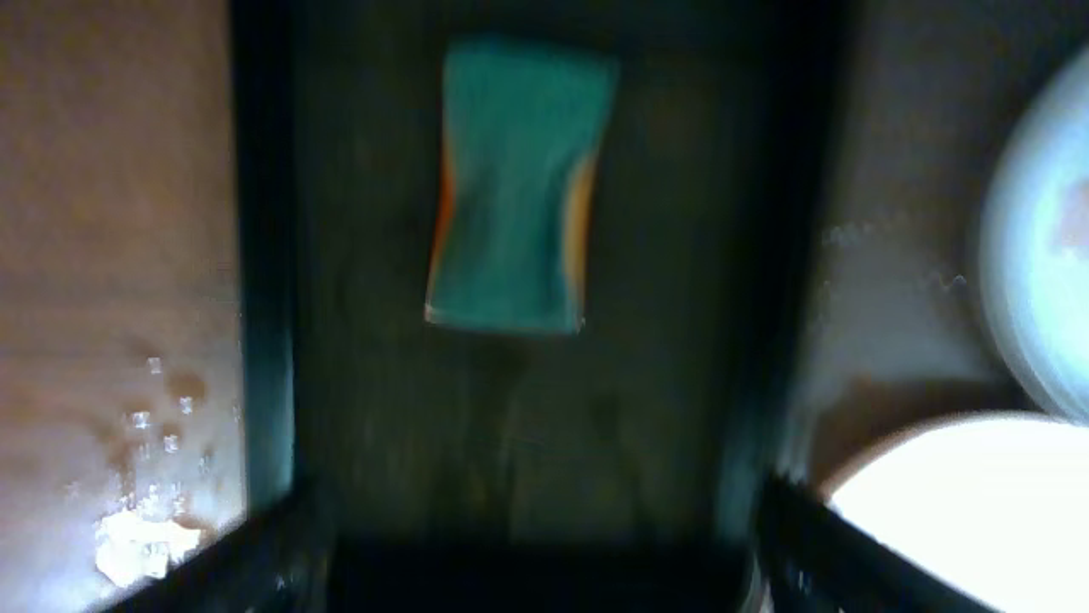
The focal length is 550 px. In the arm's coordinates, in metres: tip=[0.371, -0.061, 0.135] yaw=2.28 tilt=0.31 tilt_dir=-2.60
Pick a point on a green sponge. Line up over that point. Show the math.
Green sponge: at (513, 189)
Where the gripper would land: (528, 333)
Offset right in the image ≈ -0.006 m
Offset up in the image ≈ 0.059 m
Image right, in the arm's axes = (cos(yaw), sin(yaw)) = (cos(2.28), sin(2.28)) = (-0.651, 0.759)
Image up, in the arm's axes = (-sin(yaw), cos(yaw)) = (-0.759, -0.651)
Move = offset right × image right + offset up × image up = -0.006 × (-0.651, 0.759) + 0.059 × (-0.759, -0.651) = (-0.041, -0.043) m
Target = tip + move = (0.371, -0.061) + (-0.041, -0.043) = (0.330, -0.104) m
Distance to move = √((-0.041)² + (-0.043)²) = 0.059 m
Lined up before the move (within 0.02 m)? 0.059 ≥ 0.02, so no
